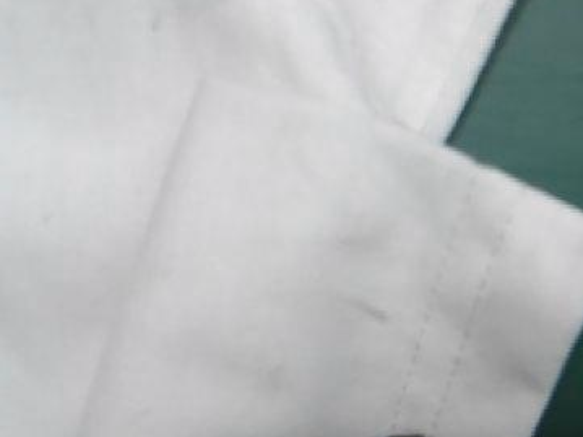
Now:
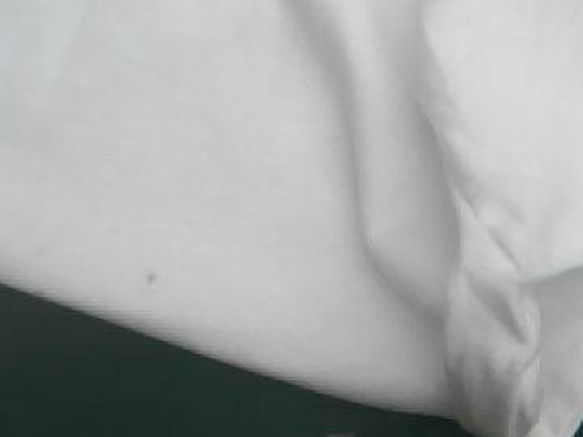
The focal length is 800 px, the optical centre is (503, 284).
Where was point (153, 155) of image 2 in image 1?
out of view
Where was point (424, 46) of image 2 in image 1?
out of view
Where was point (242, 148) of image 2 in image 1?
out of view
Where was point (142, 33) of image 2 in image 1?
out of view
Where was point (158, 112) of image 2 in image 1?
out of view
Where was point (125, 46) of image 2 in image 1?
out of view
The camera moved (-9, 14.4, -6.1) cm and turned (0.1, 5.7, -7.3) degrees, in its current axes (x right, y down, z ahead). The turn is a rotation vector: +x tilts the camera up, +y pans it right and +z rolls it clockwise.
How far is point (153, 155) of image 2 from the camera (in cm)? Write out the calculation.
In image 1: out of view, so can't triangulate
Depth: about 19.3 cm
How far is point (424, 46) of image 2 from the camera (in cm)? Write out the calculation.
In image 1: out of view, so can't triangulate
Depth: about 19.1 cm
